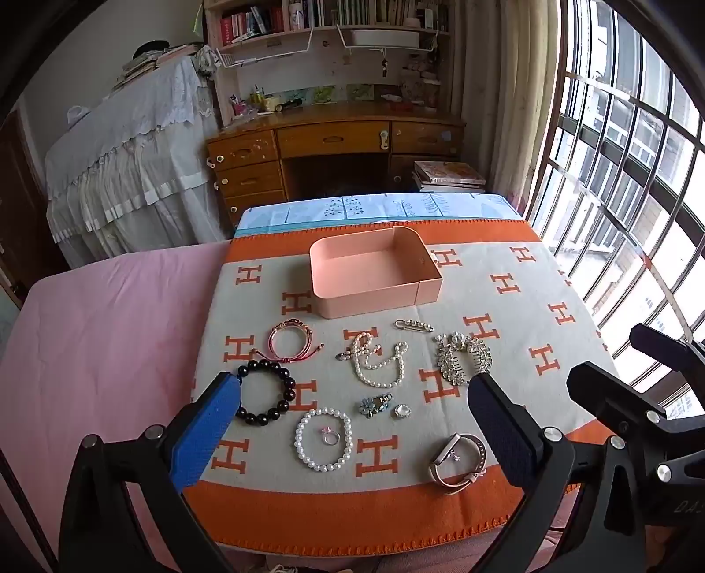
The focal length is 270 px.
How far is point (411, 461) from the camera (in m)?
0.25
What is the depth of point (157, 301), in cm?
59.1
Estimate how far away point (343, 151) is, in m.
1.07
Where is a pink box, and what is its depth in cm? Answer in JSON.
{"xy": [380, 269], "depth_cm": 43.9}
